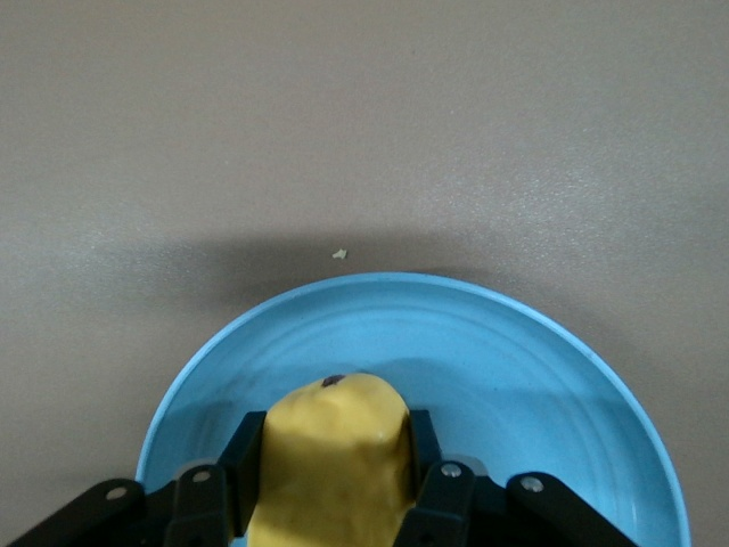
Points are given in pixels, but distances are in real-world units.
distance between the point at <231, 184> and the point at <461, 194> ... 9 centimeters
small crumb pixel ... <338, 252>
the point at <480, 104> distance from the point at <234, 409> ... 15 centimeters
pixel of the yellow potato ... <332, 466>
